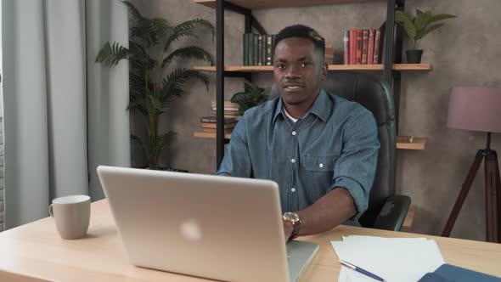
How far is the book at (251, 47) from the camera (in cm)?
266.8
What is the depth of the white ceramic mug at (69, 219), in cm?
96.6
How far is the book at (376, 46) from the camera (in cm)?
236.5
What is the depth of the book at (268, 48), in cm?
263.1
